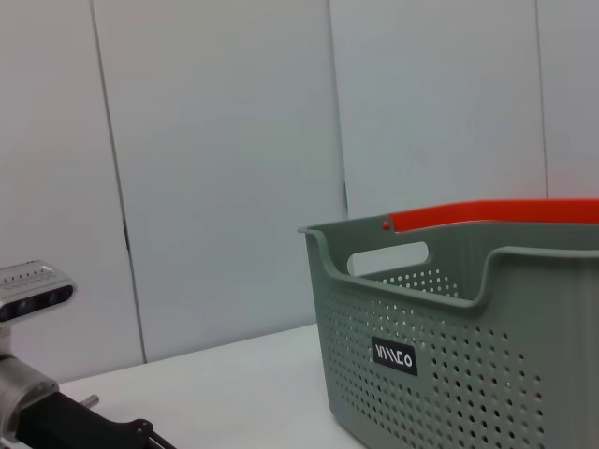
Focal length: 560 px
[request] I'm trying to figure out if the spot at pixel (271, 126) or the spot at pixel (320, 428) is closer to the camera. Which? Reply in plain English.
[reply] Out of the spot at pixel (271, 126) and the spot at pixel (320, 428), closest to the camera is the spot at pixel (320, 428).
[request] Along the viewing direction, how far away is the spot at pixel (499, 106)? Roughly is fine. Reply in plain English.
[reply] The z-distance from the camera to the spot at pixel (499, 106) is 66 cm.
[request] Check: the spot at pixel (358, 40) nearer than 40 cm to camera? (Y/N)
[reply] N
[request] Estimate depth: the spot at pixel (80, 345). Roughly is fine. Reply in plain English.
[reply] The spot at pixel (80, 345) is at a depth of 84 cm.
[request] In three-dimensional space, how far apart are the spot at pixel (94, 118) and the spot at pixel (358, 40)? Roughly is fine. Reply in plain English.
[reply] The straight-line distance between the spot at pixel (94, 118) and the spot at pixel (358, 40) is 41 cm.
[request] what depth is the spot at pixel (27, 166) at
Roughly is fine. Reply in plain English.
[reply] In this image, the depth of the spot at pixel (27, 166) is roughly 80 cm.
